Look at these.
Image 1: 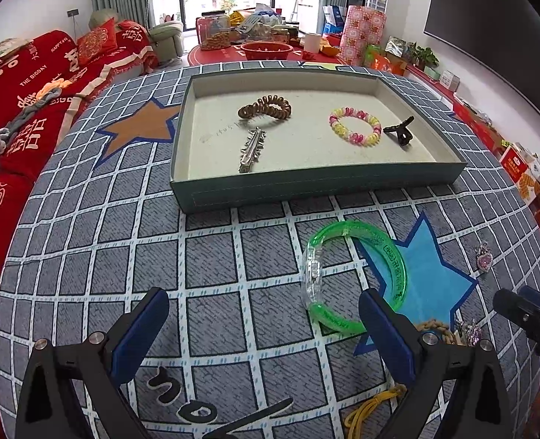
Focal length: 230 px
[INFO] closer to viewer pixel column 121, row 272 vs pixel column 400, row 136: pixel column 121, row 272
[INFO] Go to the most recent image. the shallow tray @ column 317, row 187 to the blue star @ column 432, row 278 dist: 117 mm
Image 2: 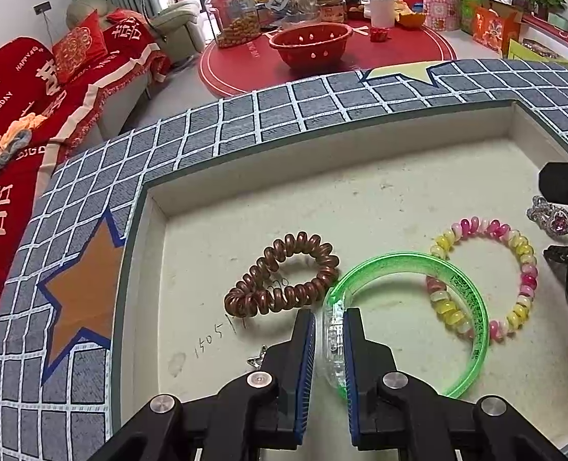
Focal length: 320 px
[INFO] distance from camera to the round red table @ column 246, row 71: 702 mm
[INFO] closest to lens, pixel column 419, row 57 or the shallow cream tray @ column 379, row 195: the shallow cream tray @ column 379, row 195
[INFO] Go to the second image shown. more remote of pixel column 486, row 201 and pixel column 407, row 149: pixel column 407, row 149
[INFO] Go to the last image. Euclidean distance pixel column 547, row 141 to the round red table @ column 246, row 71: 691 mm
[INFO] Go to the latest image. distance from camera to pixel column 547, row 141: 161 mm
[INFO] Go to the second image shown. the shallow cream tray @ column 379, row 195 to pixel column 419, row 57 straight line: 584 mm
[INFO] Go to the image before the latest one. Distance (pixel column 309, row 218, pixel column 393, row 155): 134 mm
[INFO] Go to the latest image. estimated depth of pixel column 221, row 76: 717 mm
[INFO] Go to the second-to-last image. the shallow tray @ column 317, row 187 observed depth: 167 mm
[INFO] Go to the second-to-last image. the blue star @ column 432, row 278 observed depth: 141 mm
